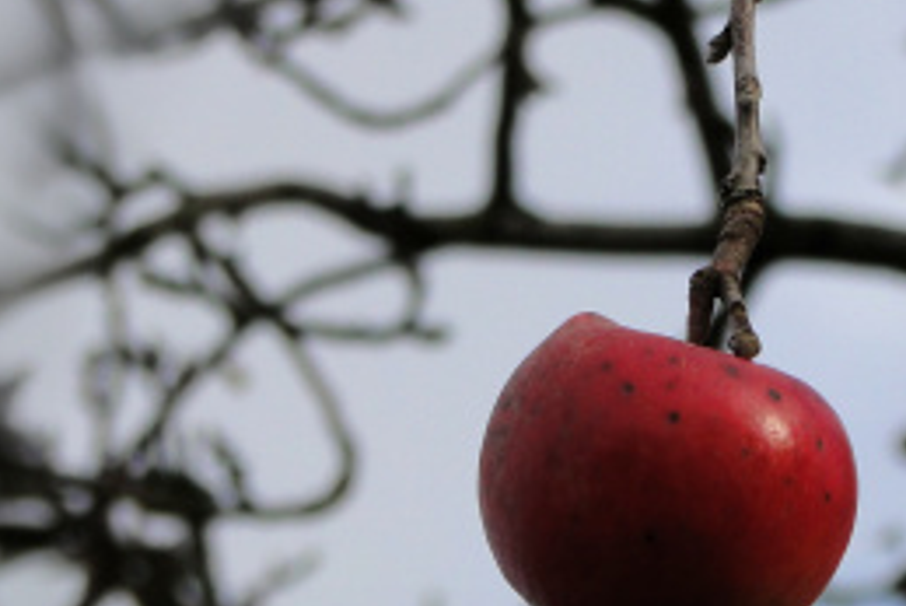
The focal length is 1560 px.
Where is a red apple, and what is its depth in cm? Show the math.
Location: (662, 492)
Opposite edges: (487, 429), (841, 555)
Size in pixels = sqrt((841 - 487)^2 + (555 - 429)^2) = 376 px
True size ≈ 6.7 cm
Depth = focal length * true size / size in pixels = 1560 * 6.7 / 376 = 27.8 cm
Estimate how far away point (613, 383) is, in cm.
27.9
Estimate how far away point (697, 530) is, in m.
0.272
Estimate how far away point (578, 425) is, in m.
0.277
